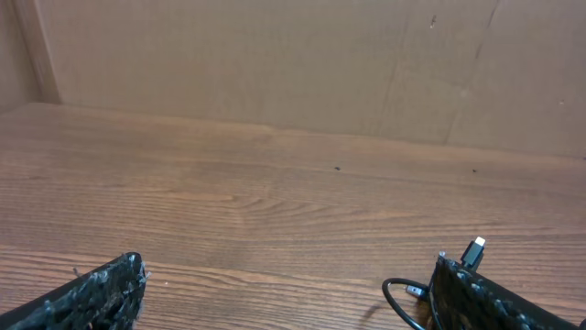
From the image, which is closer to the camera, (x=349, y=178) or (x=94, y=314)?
(x=94, y=314)

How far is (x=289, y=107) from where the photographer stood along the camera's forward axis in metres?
0.607

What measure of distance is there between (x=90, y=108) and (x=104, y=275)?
0.677 metres

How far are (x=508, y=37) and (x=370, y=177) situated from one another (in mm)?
369

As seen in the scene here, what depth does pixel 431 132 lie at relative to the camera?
62.1 centimetres

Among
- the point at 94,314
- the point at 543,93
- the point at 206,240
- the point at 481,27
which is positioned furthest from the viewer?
the point at 543,93

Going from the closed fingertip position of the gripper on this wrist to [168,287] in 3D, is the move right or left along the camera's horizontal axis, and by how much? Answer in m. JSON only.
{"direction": "left", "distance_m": 0.115}

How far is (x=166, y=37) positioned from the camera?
0.553m

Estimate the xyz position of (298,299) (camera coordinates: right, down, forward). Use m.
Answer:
(0.004, 0.125, 0.277)

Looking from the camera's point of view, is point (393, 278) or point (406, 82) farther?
point (406, 82)

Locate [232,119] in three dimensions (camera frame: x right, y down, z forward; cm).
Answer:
(-12.9, -9.6, 62.3)

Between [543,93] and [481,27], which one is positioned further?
[543,93]

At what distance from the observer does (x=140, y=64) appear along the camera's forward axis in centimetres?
57.8

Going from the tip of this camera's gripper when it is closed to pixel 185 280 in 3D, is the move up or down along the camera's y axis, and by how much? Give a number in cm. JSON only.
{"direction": "down", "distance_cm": 7.6}

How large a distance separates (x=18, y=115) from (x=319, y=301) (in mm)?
655

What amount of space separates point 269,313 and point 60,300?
0.744 feet

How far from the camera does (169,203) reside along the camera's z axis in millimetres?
379

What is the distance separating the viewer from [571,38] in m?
0.531

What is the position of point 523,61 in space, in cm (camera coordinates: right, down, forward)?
(42.9, -19.4, 55.1)

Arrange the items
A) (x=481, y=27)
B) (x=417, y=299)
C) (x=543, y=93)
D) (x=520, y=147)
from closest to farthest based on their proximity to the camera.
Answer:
(x=417, y=299) → (x=481, y=27) → (x=543, y=93) → (x=520, y=147)

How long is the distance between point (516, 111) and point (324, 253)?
21.05 inches

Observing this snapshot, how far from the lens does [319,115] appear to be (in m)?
0.614

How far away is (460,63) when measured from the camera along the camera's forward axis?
0.557 metres

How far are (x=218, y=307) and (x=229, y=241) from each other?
81 millimetres

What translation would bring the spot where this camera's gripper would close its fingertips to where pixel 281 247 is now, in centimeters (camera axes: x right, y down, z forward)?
(-1.3, 5.8, 23.6)

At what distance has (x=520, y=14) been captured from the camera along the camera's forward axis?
1.692ft

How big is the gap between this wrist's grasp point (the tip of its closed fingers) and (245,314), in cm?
19.5
